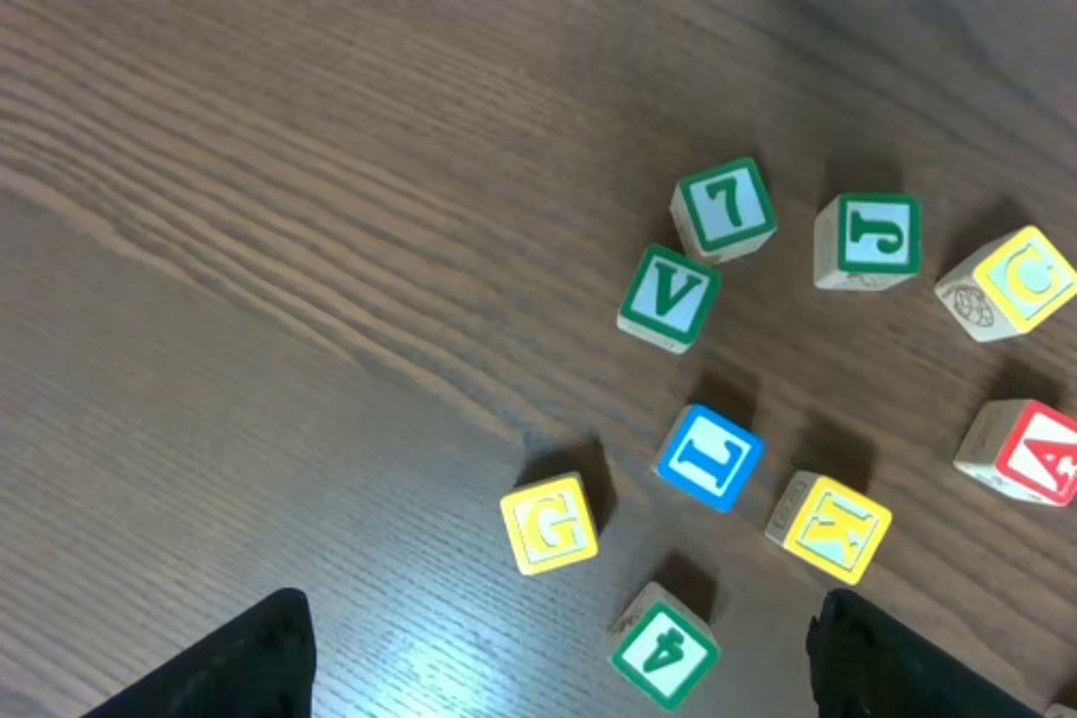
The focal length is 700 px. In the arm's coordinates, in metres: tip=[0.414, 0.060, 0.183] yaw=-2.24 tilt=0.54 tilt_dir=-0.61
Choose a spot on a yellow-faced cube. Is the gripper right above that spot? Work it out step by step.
Yellow-faced cube: at (548, 522)
Going straight down, the gripper lands at: (568, 515)
Offset right in the picture ~ -0.008 m
Offset up in the picture ~ -0.003 m
Picture right, in the arm's axes = (cos(yaw), sin(yaw)) = (cos(-2.24), sin(-2.24)) = (-0.620, -0.784)
Picture up, in the arm's axes = (-sin(yaw), cos(yaw)) = (0.784, -0.620)
Move = offset right * picture right + offset up * picture up = -0.008 * (-0.620, -0.784) + (-0.003) * (0.784, -0.620) = (0.003, 0.008) m
New position = tip + move = (0.414, 0.060) + (0.003, 0.008) = (0.417, 0.068) m
Length of the move = sqrt(0.003**2 + 0.008**2) = 0.009 m
Lined up (within 0.02 m)? 0.009 < 0.02, so yes
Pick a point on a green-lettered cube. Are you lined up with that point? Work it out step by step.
Green-lettered cube: at (672, 295)
Going straight down, the gripper lands at: (568, 515)
Offset right in the picture ~ 0.038 m
Offset up in the picture ~ 0.081 m
Picture right, in the arm's axes = (cos(yaw), sin(yaw)) = (cos(-2.24), sin(-2.24)) = (-0.620, -0.784)
Picture up, in the arm's axes = (-sin(yaw), cos(yaw)) = (0.784, -0.620)
Move = offset right * picture right + offset up * picture up = 0.038 * (-0.620, -0.784) + 0.081 * (0.784, -0.620) = (0.040, -0.080) m
New position = tip + move = (0.414, 0.060) + (0.040, -0.080) = (0.454, -0.020) m
Length of the move = sqrt(0.040**2 + (-0.080)**2) = 0.089 m
Lined up (within 0.02 m)? 0.089 >= 0.02, so no
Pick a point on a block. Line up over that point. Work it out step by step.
Block: at (1013, 281)
Going straight down, the gripper lands at: (568, 515)
Offset right in the picture ~ 0.162 m
Offset up in the picture ~ 0.086 m
Picture right, in the arm's axes = (cos(yaw), sin(yaw)) = (cos(-2.24), sin(-2.24)) = (-0.620, -0.784)
Picture up, in the arm's axes = (-sin(yaw), cos(yaw)) = (0.784, -0.620)
Move = offset right * picture right + offset up * picture up = 0.162 * (-0.620, -0.784) + 0.086 * (0.784, -0.620) = (-0.033, -0.180) m
New position = tip + move = (0.414, 0.060) + (-0.033, -0.180) = (0.381, -0.120) m
Length of the move = sqrt((-0.033)**2 + (-0.180)**2) = 0.183 m
Lined up before moving (within 0.02 m)? 0.183 >= 0.02, so no
